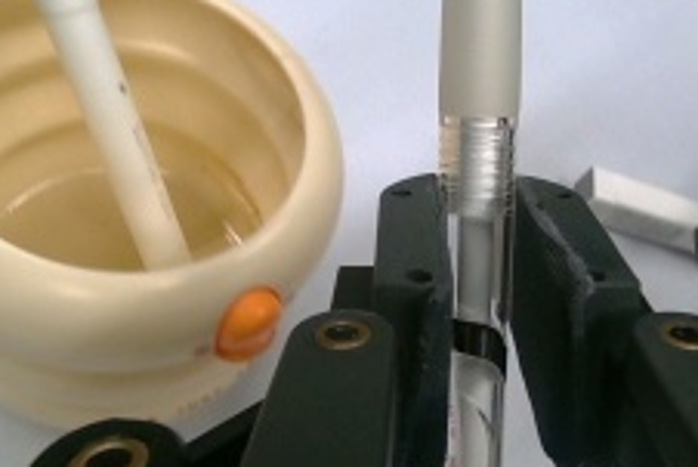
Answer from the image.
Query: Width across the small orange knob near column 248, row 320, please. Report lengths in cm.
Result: approx. 1.2 cm
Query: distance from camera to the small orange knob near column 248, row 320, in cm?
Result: approx. 14.2 cm
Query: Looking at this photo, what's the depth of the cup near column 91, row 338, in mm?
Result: approx. 131 mm
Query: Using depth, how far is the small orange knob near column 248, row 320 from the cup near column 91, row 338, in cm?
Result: approx. 3.0 cm
